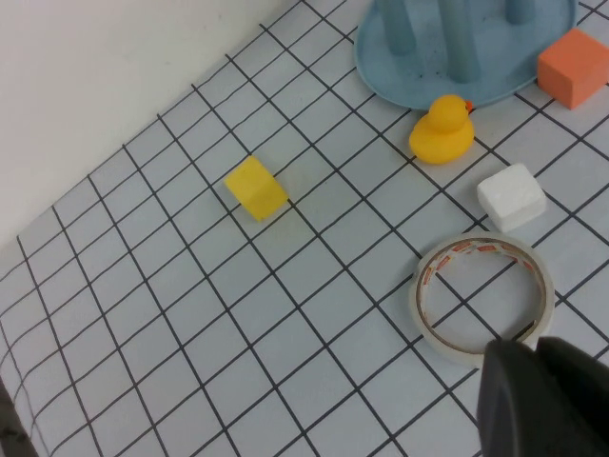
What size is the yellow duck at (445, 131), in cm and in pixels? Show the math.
Physical size: about 5.5 cm
Edges: (423, 160), (469, 102)
Size in pixels = sqrt((469 - 423)^2 + (160 - 102)^2) = 74 px
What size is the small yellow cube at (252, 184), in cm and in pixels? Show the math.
Physical size: about 4.9 cm
Edges: (237, 168), (275, 210)
Size in pixels = sqrt((275 - 237)^2 + (210 - 168)^2) = 57 px
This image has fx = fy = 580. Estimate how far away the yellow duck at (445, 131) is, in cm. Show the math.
Distance from the camera = focal length * physical size / size in pixels = 580 * 5.5 / 74 = 43.1 cm
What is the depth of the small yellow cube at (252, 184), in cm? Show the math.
Distance from the camera = focal length * physical size / size in pixels = 580 * 4.9 / 57 = 49.9 cm
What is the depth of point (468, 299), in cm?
40.6
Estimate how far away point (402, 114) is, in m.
0.505
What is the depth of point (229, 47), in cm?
63.1
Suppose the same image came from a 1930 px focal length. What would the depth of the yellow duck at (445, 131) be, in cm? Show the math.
Distance from the camera = focal length * physical size / size in pixels = 1930 * 5.5 / 74 = 143.4 cm
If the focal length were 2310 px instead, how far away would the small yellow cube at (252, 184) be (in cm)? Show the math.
Distance from the camera = focal length * physical size / size in pixels = 2310 * 4.9 / 57 = 198.6 cm
